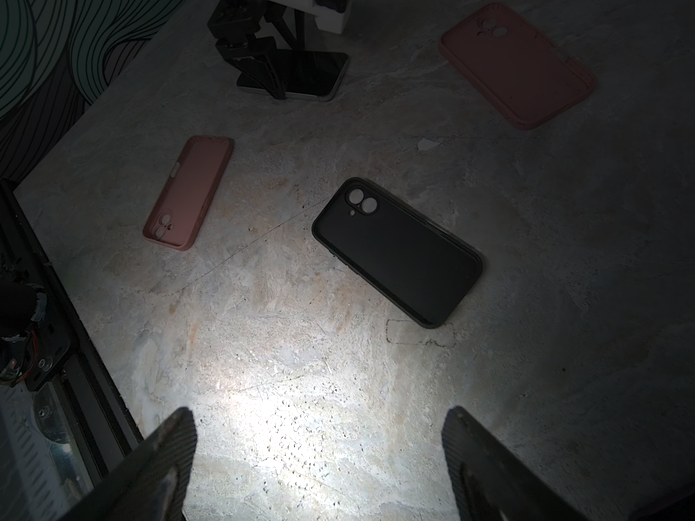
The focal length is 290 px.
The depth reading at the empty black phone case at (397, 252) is 274 mm.
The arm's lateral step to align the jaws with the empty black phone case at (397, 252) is 79 mm to the right.
